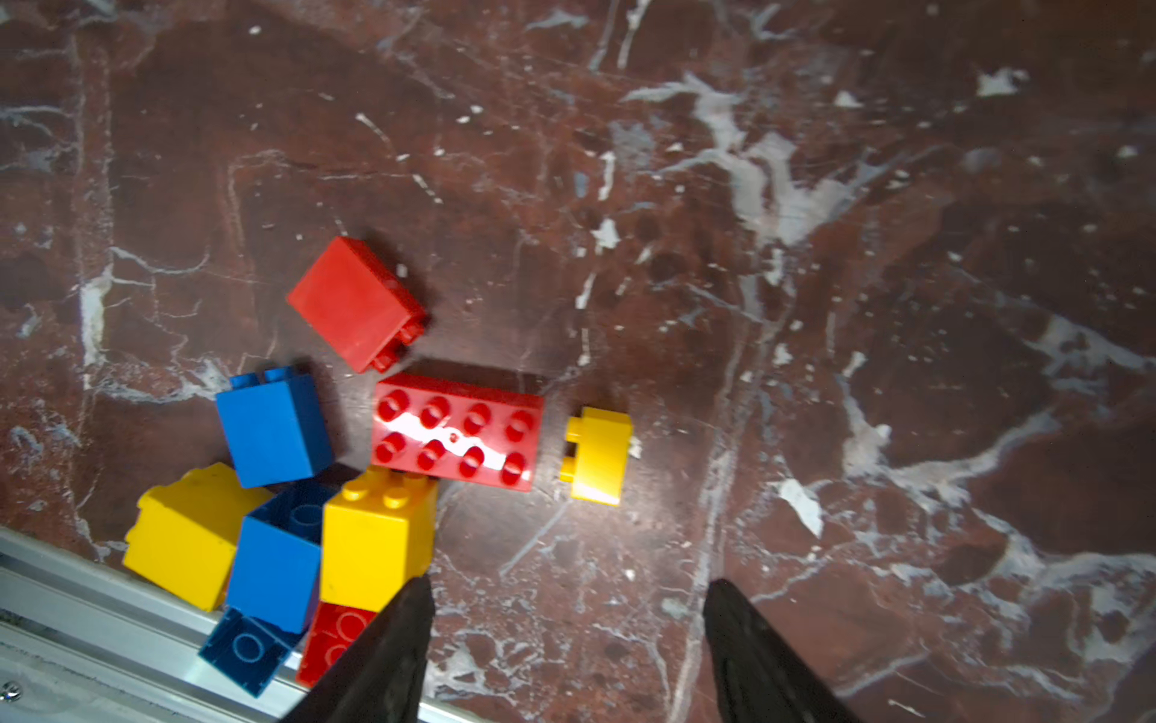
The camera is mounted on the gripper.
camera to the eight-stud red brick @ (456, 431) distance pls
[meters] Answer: 0.156
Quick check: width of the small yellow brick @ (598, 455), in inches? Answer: 0.8
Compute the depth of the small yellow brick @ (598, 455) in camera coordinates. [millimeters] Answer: 157
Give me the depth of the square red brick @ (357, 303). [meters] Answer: 0.153
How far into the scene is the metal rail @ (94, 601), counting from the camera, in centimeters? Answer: 20.2
